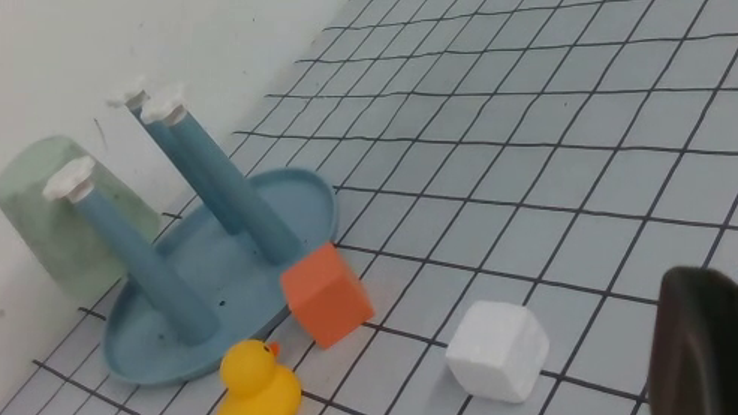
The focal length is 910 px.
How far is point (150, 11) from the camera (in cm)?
76.9
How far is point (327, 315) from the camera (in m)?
0.505
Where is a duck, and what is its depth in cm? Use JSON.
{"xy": [258, 408], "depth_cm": 47.3}
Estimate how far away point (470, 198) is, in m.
0.555
